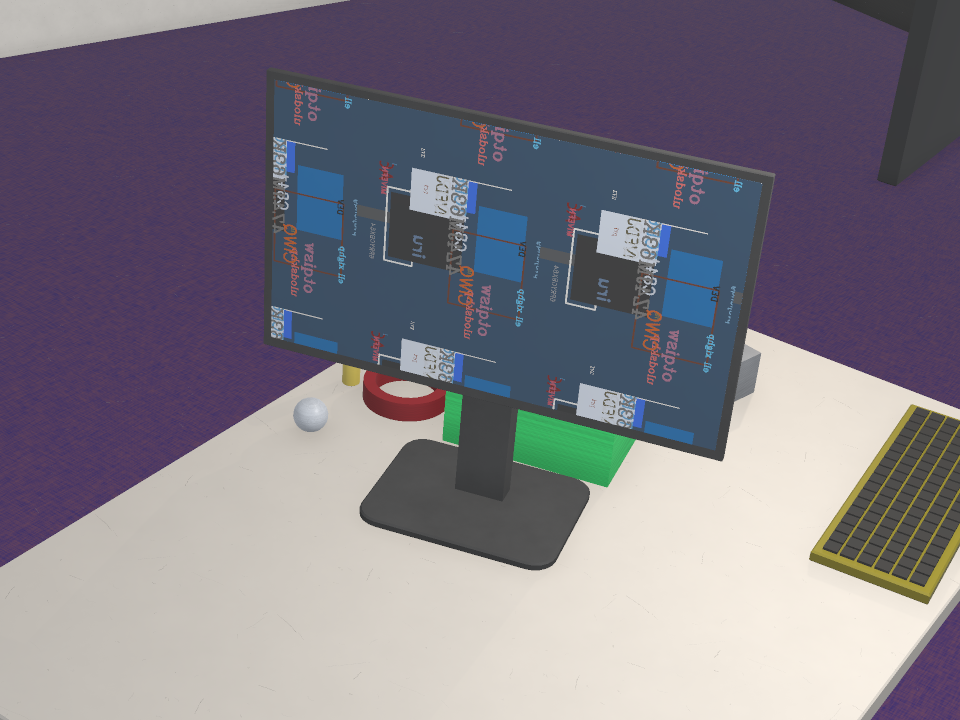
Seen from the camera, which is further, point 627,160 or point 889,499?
point 889,499

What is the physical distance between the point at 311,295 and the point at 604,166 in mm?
366

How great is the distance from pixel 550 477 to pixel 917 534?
1.316ft

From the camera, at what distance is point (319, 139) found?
65.71 inches

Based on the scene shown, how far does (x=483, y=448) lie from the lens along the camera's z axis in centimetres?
179.1

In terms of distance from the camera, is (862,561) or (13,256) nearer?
(862,561)

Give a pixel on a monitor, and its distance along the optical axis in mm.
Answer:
[506,292], 1678 mm

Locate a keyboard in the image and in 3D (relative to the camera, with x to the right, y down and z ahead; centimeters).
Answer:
(902, 510), at (46.5, 16.5, 184.6)

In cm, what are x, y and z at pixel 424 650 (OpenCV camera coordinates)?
(-5.3, 27.9, 161.5)

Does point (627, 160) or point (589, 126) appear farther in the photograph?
point (589, 126)

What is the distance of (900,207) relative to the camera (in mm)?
4489

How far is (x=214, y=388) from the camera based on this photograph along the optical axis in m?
3.469

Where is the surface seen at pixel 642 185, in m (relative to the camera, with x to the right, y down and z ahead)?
(0.152, -0.163, 1.572)

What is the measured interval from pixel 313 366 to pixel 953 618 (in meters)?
1.403

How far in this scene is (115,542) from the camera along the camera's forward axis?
172.1 cm

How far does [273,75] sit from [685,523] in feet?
2.128

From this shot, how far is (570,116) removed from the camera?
191.17 inches

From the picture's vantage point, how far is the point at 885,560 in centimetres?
176.9

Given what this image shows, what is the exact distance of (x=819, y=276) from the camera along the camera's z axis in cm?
410.8
